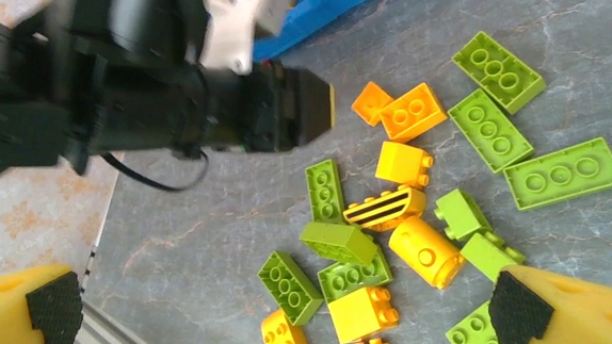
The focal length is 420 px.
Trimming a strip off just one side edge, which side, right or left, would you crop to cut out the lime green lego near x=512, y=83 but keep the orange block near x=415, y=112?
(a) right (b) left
(a)
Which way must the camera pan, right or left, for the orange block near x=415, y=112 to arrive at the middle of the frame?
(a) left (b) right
(b)
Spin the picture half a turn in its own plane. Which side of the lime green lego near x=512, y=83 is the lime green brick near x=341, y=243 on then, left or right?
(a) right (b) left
(a)
